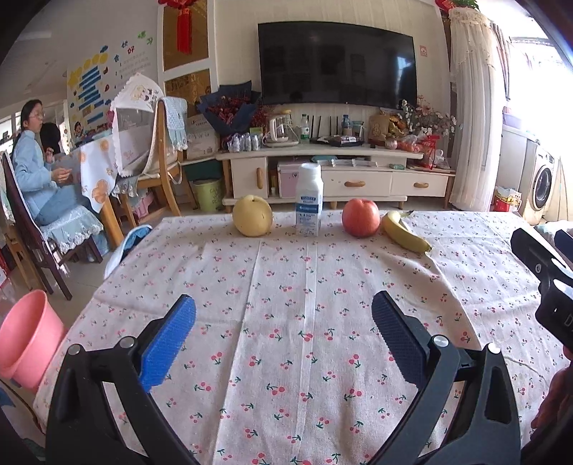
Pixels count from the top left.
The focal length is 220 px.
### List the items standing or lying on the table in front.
Tan round fruit, white bottle, red apple, banana

### Is distance camera to the red apple at <361, 217> smaller than 80 cm?
Yes.

### Please estimate how far the banana at <405, 236> lies from the yellow pear at <253, 221>.
Roughly 28.8 cm.

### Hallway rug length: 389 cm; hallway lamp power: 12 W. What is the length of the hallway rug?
The hallway rug is 389 cm long.

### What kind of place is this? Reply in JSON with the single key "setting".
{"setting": "room in a home"}

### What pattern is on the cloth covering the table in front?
It has a scattered pattern of small red and dark floral sprigs on a pale background.

### How far from the wooden chair at <158, 161> is the white plastic bottle at <309, 200>?
Roughly 123.0 cm.

